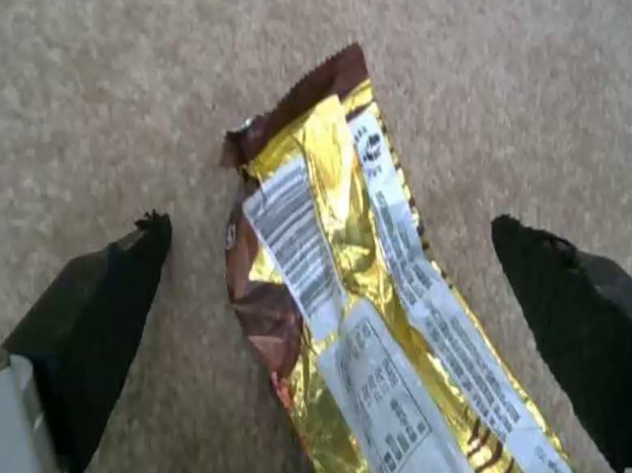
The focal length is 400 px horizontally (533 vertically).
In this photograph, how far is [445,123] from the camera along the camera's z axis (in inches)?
7.26

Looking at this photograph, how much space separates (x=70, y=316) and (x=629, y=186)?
258mm

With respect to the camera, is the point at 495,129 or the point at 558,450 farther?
the point at 495,129

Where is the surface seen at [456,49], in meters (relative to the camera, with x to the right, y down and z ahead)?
(0.072, -0.072, 0.204)

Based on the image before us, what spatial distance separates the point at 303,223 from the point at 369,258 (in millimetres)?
26

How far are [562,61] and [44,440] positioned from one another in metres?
0.273

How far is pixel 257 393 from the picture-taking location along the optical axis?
0.410ft

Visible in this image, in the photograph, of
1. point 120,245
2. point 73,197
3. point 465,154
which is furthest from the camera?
point 465,154

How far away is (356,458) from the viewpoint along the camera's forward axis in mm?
119

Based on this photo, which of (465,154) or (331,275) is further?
(465,154)

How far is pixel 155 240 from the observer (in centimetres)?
11.2

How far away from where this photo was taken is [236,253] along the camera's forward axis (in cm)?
12.5

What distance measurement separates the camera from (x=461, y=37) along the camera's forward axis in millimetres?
209

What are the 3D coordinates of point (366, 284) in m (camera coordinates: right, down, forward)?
(0.017, 0.012, 0.137)

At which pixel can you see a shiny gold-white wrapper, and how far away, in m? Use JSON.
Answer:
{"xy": [364, 301], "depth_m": 0.134}

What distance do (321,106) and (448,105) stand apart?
0.080 meters

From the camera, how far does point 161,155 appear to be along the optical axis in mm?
136

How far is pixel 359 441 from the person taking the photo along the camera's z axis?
120 millimetres
